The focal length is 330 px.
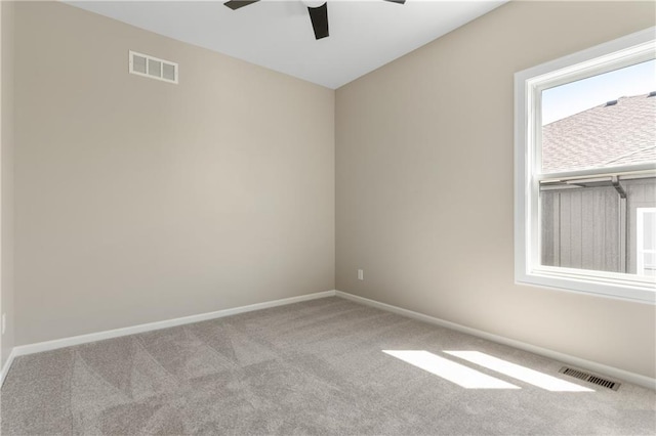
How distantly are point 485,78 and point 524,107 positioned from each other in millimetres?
483

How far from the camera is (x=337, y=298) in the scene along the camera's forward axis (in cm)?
445

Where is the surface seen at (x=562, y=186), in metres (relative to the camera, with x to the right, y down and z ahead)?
(1.87, -0.25, 2.60)

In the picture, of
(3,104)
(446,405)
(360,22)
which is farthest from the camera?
(360,22)

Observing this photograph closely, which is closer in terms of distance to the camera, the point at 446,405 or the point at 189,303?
the point at 446,405

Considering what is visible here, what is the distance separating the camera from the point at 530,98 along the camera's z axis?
2697mm

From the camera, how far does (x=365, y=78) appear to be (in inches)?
164

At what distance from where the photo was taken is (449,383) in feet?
7.11

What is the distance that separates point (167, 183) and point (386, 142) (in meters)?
2.45

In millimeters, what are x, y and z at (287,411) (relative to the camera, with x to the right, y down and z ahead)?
(-230, 1106, 1854)

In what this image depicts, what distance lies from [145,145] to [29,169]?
883 mm

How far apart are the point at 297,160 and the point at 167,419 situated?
3166 mm

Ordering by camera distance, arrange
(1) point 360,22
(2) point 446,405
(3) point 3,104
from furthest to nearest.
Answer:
1. (1) point 360,22
2. (3) point 3,104
3. (2) point 446,405

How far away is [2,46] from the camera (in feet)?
7.27

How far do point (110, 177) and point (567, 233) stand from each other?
12.9 ft

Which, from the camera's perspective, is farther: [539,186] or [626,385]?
[539,186]

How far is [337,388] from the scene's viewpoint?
2113 millimetres

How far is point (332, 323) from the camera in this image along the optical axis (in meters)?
3.41

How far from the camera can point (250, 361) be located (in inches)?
98.1

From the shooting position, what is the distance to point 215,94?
141 inches

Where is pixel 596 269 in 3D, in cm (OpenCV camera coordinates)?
(203, 39, 246)

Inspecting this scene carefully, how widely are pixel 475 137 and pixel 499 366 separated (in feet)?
6.36

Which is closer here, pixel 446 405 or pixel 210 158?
pixel 446 405
